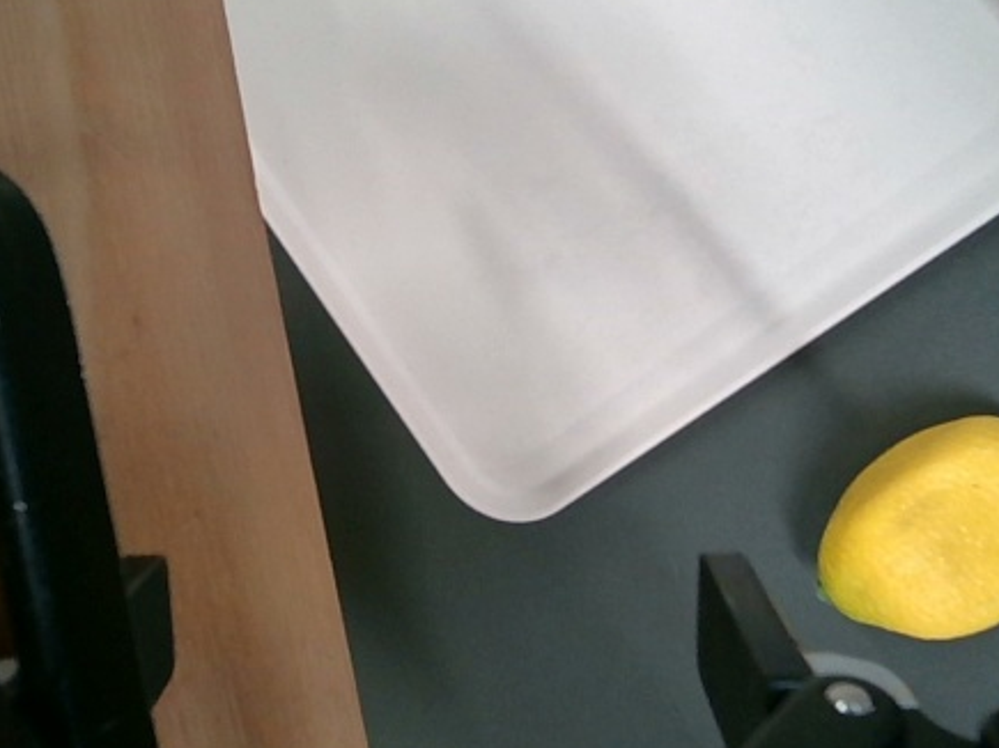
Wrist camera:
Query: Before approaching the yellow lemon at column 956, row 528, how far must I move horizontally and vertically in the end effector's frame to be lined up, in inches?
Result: Right 6.0 in and down 1.6 in.
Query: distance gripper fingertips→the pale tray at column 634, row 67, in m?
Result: 0.223 m.
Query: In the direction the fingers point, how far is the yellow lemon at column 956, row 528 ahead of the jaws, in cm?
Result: 10.8 cm.
